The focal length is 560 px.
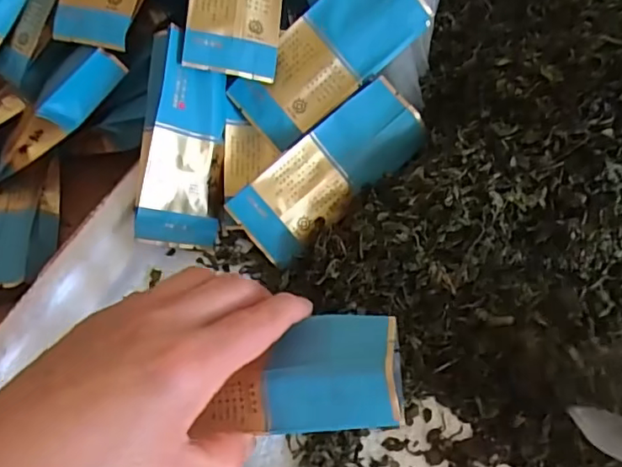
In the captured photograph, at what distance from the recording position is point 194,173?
13.57 inches

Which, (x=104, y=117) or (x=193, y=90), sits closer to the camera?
(x=193, y=90)

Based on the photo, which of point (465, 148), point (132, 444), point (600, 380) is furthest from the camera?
point (465, 148)

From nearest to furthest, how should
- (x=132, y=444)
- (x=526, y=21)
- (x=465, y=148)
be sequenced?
(x=132, y=444) < (x=465, y=148) < (x=526, y=21)

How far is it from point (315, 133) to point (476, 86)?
0.344ft

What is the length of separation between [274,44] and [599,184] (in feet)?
0.663

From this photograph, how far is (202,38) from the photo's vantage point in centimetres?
33.5

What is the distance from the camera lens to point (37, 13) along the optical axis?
0.390m

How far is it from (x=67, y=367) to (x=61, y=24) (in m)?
0.250

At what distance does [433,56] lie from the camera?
0.389 meters

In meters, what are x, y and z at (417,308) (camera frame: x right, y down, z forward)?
(0.060, 0.042, 0.315)

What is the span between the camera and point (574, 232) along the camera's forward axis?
0.287m

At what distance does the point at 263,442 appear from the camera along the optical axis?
11.87 inches

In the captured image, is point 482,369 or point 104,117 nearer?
point 482,369

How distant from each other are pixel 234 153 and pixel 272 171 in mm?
36

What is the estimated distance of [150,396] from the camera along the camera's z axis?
0.207m

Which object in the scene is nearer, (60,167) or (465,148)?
(465,148)

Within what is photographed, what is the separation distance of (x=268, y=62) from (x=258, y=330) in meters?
0.178

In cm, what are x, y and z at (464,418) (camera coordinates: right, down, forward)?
(8.6, 10.4, 31.2)

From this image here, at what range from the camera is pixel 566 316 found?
0.301 meters

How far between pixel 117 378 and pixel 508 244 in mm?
216

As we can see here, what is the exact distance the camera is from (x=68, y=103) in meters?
0.368

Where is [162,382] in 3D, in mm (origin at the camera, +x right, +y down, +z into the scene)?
(-55, 55, 210)
